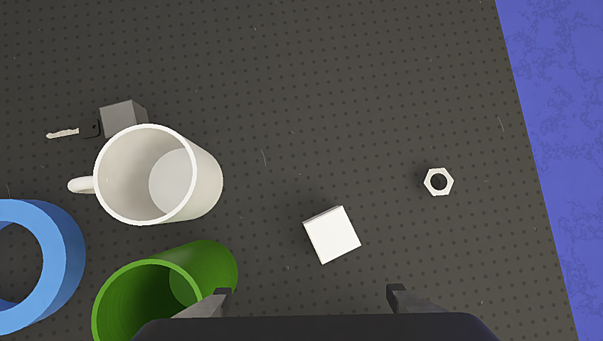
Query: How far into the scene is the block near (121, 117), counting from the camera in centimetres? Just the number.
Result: 26.1
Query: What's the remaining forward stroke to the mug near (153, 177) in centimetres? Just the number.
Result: 14.3
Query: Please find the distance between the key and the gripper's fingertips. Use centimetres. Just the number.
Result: 28.0
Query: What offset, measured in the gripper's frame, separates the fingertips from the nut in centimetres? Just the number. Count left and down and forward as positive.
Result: -13.3, -3.4, +14.9
